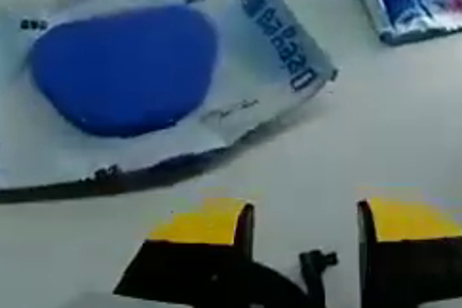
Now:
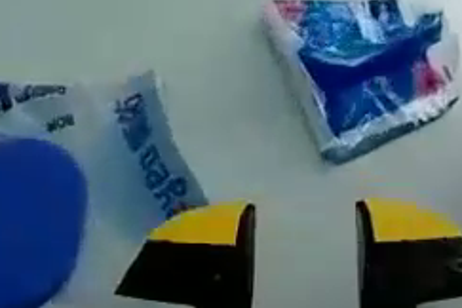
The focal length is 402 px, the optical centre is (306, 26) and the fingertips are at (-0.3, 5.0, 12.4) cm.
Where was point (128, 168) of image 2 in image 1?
[248, 26]
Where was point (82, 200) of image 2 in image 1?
[214, 48]
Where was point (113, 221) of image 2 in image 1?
[238, 61]
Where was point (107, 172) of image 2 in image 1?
[234, 28]
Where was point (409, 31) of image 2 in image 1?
out of view
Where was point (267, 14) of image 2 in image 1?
out of view
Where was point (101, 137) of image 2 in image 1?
[228, 8]
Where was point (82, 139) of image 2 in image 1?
[215, 8]
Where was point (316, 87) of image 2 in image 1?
out of view
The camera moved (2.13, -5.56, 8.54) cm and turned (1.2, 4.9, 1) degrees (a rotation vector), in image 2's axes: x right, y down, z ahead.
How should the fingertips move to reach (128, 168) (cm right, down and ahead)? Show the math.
In image 1: (248, 26)
Lens distortion: too large to triangulate
Depth by eye ≈ 15.6 cm
Right of the camera ≈ -7.8 cm
Down from the camera ≈ 6.2 cm
From the fingertips = (right, down, depth) - fingertips = (-7.8, 6.2, 15.6) - (-0.3, 5.0, 12.4) = (-7.5, 1.2, 3.2) cm
Would the fingertips close on that exact spot? no
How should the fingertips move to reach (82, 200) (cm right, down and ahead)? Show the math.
In image 1: (214, 48)
Lens distortion: too large to triangulate
Depth by eye ≈ 13.7 cm
Right of the camera ≈ -9.3 cm
Down from the camera ≈ 7.2 cm
From the fingertips = (right, down, depth) - fingertips = (-9.3, 7.2, 13.7) - (-0.3, 5.0, 12.4) = (-9.0, 2.2, 1.3) cm
Would the fingertips close on that exact spot? no
